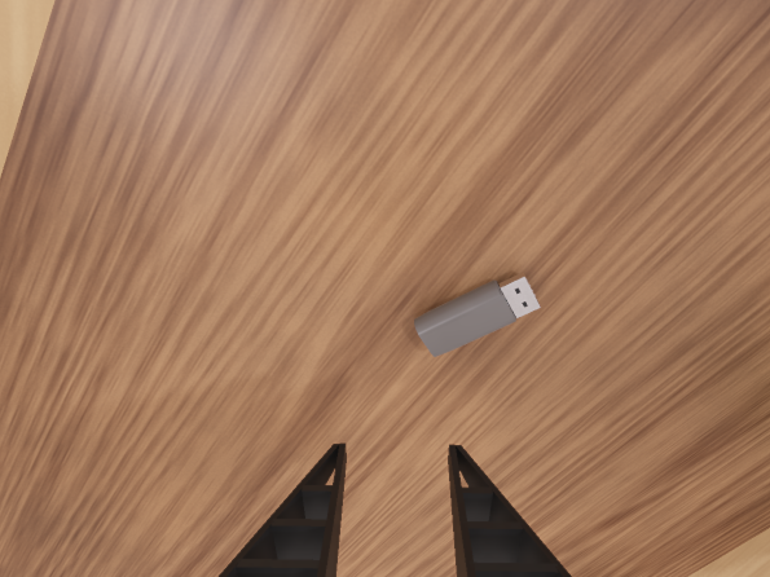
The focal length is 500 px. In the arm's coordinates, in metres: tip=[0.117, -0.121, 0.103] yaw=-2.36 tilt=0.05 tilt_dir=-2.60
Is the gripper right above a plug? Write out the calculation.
Plug: pixel (475, 315)
Where the gripper would land: (390, 324)
Gap right in the image ≈ 0.028 m
Gap up in the image ≈ 0.010 m
Image right, in the arm's axes = (cos(yaw), sin(yaw)) = (cos(-2.36), sin(-2.36)) = (-0.710, -0.704)
Image up, in the arm's axes = (-sin(yaw), cos(yaw)) = (0.704, -0.710)
Move = gap right * image right + gap up * image up = 0.028 * (-0.710, -0.704) + 0.010 * (0.704, -0.710) = (-0.013, -0.027) m
Target = tip + move = (0.117, -0.121) + (-0.013, -0.027) = (0.104, -0.148) m
Length of the move = sqrt((-0.013)^2 + (-0.027)^2) = 0.030 m
Lined up (within 0.02 m)? 0.030 >= 0.02, so no
